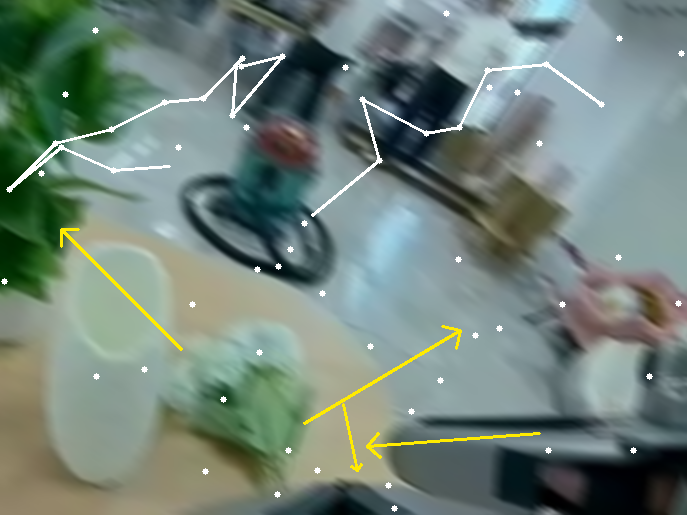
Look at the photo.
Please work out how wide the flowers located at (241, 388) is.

12.8 cm

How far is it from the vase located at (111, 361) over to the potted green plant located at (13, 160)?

15.7 cm

